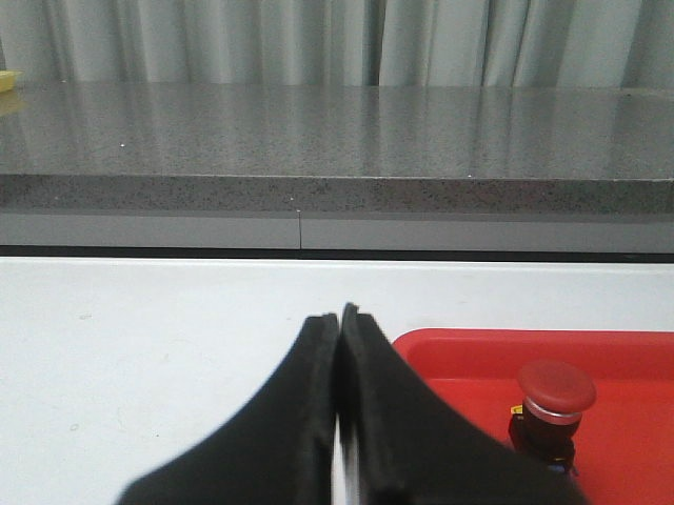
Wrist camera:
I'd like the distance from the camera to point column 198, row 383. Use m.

0.387 metres.

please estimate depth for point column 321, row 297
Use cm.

50.1 centimetres.

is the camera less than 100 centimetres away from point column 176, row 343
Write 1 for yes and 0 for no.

1

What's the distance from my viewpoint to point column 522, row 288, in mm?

517 millimetres.

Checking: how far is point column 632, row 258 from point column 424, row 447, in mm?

588 millimetres.

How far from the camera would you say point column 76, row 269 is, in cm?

54.8 centimetres.

